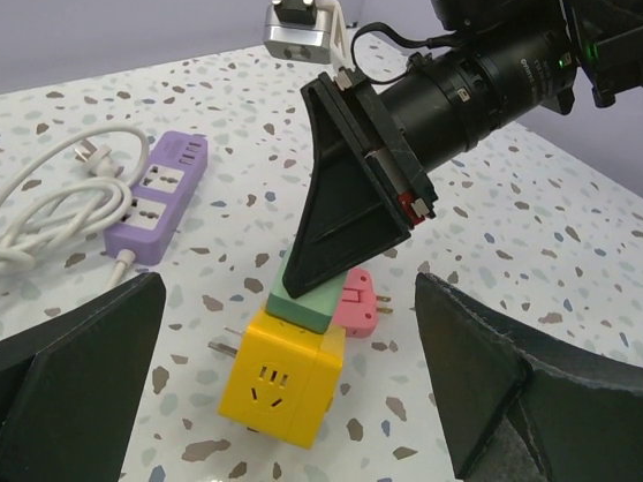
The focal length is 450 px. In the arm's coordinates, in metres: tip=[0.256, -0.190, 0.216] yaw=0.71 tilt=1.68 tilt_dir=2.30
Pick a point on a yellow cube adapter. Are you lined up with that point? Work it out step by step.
Yellow cube adapter: pixel (286, 371)
Where the gripper would land if lowered straight down: below the picture
Offset right in the picture ≈ 0.016 m
Offset up in the picture ≈ 0.031 m
Picture right, in the arm's axes = (cos(yaw), sin(yaw)) = (cos(0.71), sin(0.71)) = (0.758, 0.652)
Picture up, in the arm's axes = (-sin(yaw), cos(yaw)) = (-0.652, 0.758)
Move = offset right × picture right + offset up × picture up = 0.016 × (0.758, 0.652) + 0.031 × (-0.652, 0.758) = (-0.008, 0.034) m
New position = tip + move = (0.256, -0.190) + (-0.008, 0.034) = (0.248, -0.156) m
Distance to move = √((-0.008)² + 0.034²) = 0.035 m
Lined up (within 0.02 m)? 0.035 ≥ 0.02, so no
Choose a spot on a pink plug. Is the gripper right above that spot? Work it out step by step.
Pink plug: pixel (357, 309)
Where the gripper would land if lowered straight down: below the picture
Offset right in the picture ≈ 0.084 m
Offset up in the picture ≈ 0.133 m
Picture right, in the arm's axes = (cos(yaw), sin(yaw)) = (cos(0.71), sin(0.71)) = (0.758, 0.652)
Picture up, in the arm's axes = (-sin(yaw), cos(yaw)) = (-0.652, 0.758)
Move = offset right × picture right + offset up × picture up = 0.084 × (0.758, 0.652) + 0.133 × (-0.652, 0.758) = (-0.023, 0.156) m
New position = tip + move = (0.256, -0.190) + (-0.023, 0.156) = (0.233, -0.034) m
Distance to move = √((-0.023)² + 0.156²) = 0.158 m
Lined up (within 0.02 m)? 0.158 ≥ 0.02, so no
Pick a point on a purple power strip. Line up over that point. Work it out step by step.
Purple power strip: pixel (179, 159)
Where the gripper would land if lowered straight down: below the picture
Offset right in the picture ≈ -0.095 m
Offset up in the picture ≈ 0.276 m
Picture right, in the arm's axes = (cos(yaw), sin(yaw)) = (cos(0.71), sin(0.71)) = (0.758, 0.652)
Picture up, in the arm's axes = (-sin(yaw), cos(yaw)) = (-0.652, 0.758)
Move = offset right × picture right + offset up × picture up = -0.095 × (0.758, 0.652) + 0.276 × (-0.652, 0.758) = (-0.252, 0.147) m
New position = tip + move = (0.256, -0.190) + (-0.252, 0.147) = (0.004, -0.043) m
Distance to move = √((-0.252)² + 0.147²) = 0.292 m
Lined up already (within 0.02 m)? 0.292 ≥ 0.02, so no
